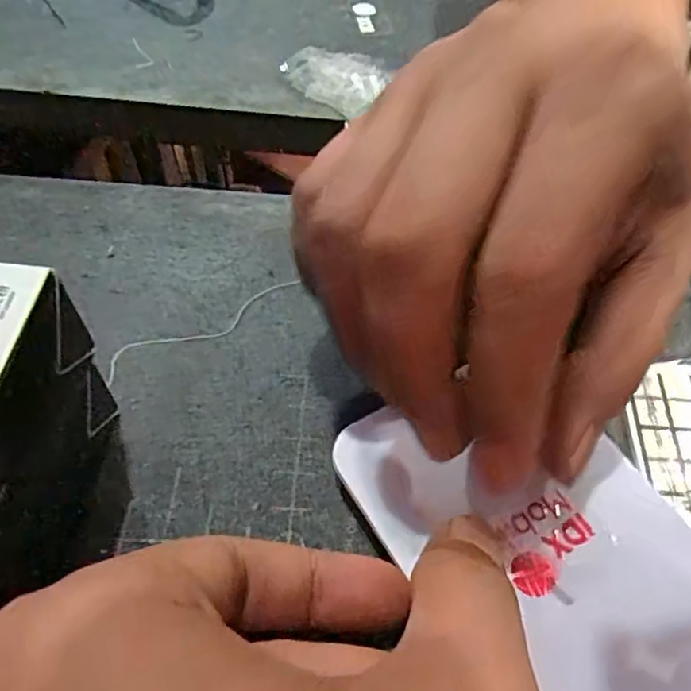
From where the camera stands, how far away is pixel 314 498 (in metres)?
0.153

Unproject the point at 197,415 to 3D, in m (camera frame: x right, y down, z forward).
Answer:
(-0.040, 0.020, 0.167)

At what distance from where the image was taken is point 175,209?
0.214m

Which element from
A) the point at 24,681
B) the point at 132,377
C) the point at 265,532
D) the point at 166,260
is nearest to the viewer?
the point at 24,681

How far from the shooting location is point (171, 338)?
182 mm

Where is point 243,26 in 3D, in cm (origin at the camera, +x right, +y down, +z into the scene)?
(-4.5, -14.0, 28.2)

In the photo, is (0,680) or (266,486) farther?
(266,486)

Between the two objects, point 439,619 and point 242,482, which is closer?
point 439,619

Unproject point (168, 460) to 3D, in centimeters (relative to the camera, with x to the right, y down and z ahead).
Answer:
(-4.6, 3.0, 15.8)

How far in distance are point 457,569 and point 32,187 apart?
0.629 ft

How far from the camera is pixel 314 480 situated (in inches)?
6.14

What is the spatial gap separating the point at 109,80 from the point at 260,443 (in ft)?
0.569

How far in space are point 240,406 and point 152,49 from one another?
0.582ft

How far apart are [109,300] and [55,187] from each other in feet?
0.184

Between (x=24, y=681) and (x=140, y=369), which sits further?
(x=140, y=369)

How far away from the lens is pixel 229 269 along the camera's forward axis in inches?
7.80

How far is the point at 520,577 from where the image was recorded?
0.134 meters

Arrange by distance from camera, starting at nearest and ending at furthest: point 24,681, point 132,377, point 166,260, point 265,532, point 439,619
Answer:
1. point 24,681
2. point 439,619
3. point 265,532
4. point 132,377
5. point 166,260

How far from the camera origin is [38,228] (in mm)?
208

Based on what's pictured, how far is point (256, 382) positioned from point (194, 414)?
0.064ft

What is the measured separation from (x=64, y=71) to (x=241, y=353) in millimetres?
156

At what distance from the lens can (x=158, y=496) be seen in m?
0.152

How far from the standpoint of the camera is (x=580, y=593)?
0.132 meters
